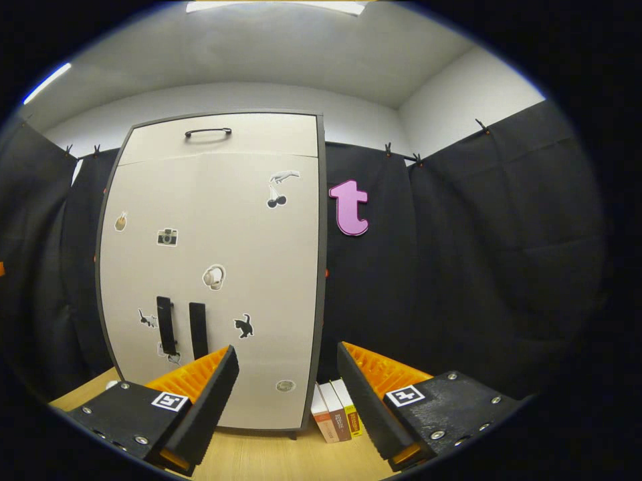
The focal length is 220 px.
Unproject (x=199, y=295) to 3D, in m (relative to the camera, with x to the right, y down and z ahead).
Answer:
(-0.230, 0.122, 0.349)

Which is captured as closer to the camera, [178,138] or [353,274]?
[178,138]

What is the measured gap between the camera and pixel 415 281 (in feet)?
3.079

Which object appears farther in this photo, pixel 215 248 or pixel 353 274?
pixel 353 274

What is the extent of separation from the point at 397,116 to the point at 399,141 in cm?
61.4

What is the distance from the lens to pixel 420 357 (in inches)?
30.84

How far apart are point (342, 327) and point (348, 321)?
0.038 meters

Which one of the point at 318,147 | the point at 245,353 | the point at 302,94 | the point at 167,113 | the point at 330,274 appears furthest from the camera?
the point at 302,94

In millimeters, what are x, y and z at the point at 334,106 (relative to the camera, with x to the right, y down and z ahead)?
(241, -1746, 2016)

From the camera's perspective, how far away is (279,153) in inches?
18.04

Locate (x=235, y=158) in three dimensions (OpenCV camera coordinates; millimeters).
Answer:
(-187, -216, 428)

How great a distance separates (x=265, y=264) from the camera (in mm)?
394

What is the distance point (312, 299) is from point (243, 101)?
2.155m

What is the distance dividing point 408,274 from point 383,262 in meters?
0.148

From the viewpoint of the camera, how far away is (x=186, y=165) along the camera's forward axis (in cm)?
39.8

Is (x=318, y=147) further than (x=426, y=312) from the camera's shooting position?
No

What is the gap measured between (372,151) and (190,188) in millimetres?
1068

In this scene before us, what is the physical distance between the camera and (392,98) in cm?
214.8

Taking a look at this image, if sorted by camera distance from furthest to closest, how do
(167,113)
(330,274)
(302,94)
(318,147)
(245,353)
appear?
1. (302,94)
2. (167,113)
3. (330,274)
4. (318,147)
5. (245,353)

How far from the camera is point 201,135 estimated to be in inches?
16.84

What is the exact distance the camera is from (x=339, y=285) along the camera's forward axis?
85.7cm

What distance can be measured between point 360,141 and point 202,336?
223.9 cm

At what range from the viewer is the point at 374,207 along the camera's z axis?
0.995m
